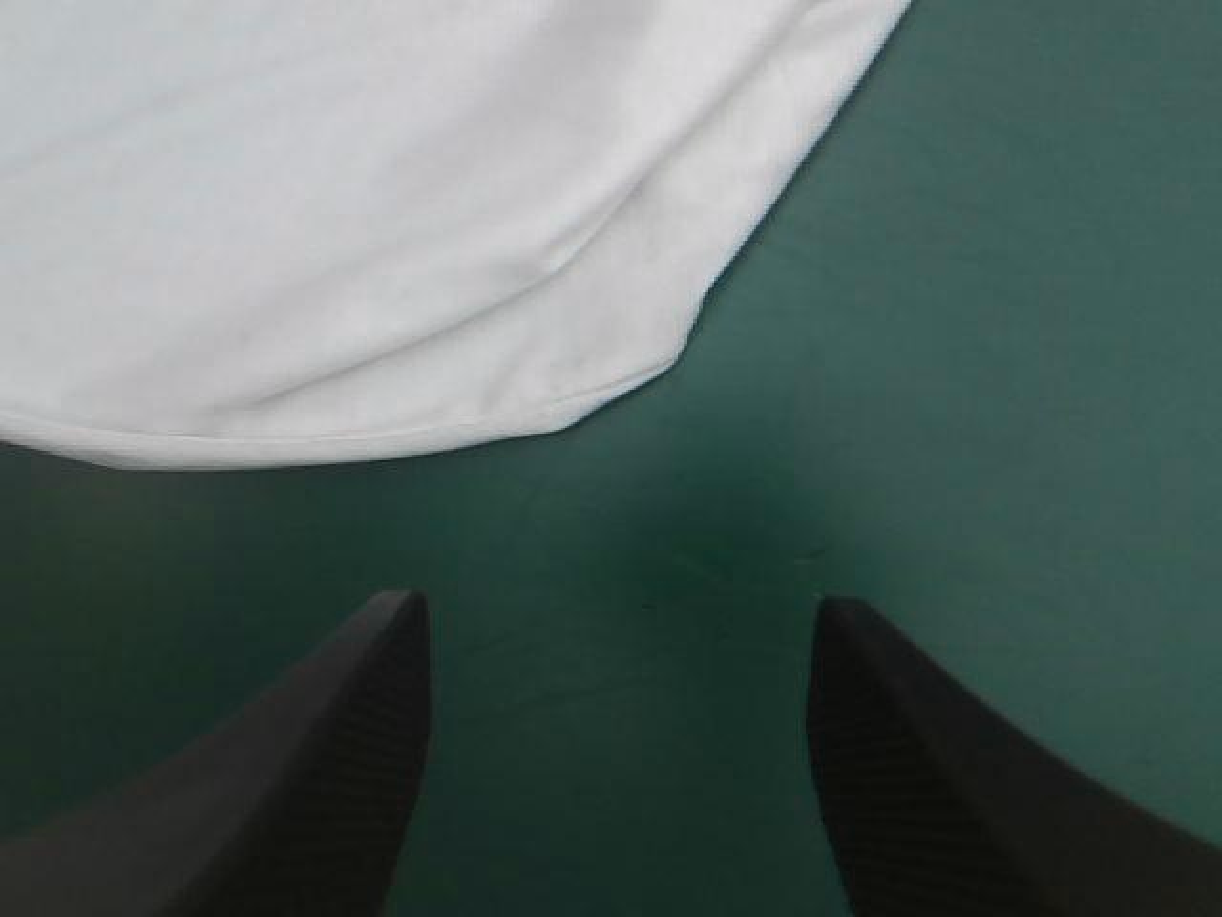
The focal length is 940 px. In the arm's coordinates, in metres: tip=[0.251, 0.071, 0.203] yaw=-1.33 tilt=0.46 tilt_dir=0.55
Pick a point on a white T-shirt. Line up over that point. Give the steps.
White T-shirt: at (312, 230)
Spot straight below the gripper: (681, 574)
Error right in the image ≈ -0.102 m
Error up in the image ≈ 0.090 m
Image right, in the arm's axes = (cos(yaw), sin(yaw)) = (cos(-1.33), sin(-1.33)) = (0.238, -0.971)
Image up, in the arm's axes = (-sin(yaw), cos(yaw)) = (0.971, 0.238)
Move = error right × image right + error up × image up = -0.102 × (0.238, -0.971) + 0.090 × (0.971, 0.238) = (0.063, 0.120) m
Target = tip + move = (0.251, 0.071) + (0.063, 0.120) = (0.314, 0.191) m
Length of the move = √(0.063² + 0.120²) = 0.136 m
Lined up before moving (within 0.02 m)? 0.136 ≥ 0.02, so no
